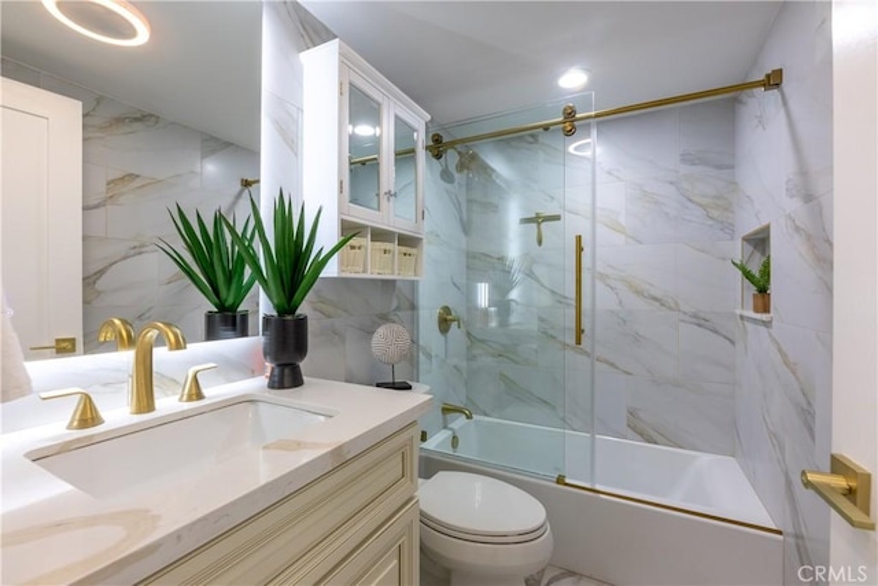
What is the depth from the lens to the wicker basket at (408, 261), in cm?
172.6
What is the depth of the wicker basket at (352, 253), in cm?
141.1
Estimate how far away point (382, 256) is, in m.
1.556
